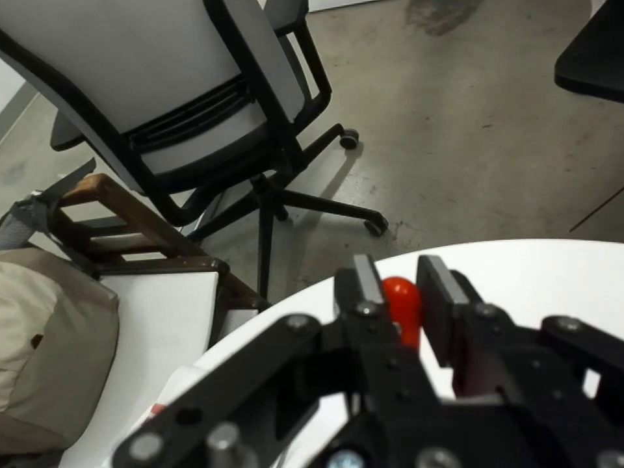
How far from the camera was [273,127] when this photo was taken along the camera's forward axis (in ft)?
3.388

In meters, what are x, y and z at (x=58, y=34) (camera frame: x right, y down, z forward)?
(-0.431, -0.338, 0.805)

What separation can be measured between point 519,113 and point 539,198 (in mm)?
342

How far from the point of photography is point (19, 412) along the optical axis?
0.670 m

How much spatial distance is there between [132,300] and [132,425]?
0.220 metres

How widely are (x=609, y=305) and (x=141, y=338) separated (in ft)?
2.243

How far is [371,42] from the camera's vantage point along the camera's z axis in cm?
204.5

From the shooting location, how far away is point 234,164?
1.107 meters

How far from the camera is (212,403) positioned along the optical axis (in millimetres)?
90

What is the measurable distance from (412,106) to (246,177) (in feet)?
2.599

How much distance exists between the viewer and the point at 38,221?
2.566ft

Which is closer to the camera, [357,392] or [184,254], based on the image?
[357,392]

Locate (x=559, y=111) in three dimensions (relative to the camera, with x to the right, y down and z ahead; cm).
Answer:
(76.5, -37.8, 148.3)

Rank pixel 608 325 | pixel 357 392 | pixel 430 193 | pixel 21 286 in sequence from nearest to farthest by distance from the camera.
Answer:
pixel 357 392 → pixel 608 325 → pixel 21 286 → pixel 430 193

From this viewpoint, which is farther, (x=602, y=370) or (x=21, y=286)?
(x=21, y=286)

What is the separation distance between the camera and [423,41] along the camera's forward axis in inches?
75.28

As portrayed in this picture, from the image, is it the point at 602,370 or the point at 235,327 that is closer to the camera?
the point at 602,370

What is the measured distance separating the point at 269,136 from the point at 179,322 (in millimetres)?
478

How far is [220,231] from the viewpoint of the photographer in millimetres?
1756

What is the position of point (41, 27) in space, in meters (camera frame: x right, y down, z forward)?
(-0.448, -0.343, 0.788)

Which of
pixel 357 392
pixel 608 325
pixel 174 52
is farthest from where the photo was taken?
pixel 174 52

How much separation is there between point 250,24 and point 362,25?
142.9 cm

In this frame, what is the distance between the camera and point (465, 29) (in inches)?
73.33
